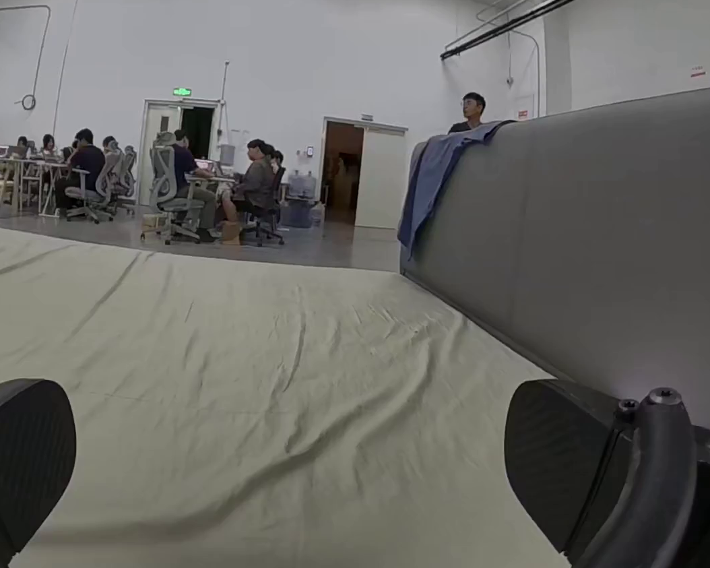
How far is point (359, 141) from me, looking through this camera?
About 7.26 m.

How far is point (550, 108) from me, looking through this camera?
About 6.60 m.

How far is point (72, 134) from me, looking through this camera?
About 5.57 m.

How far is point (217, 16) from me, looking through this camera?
About 5.69 m.

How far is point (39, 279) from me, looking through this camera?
About 0.75 m.

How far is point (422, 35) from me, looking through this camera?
About 6.82 m.

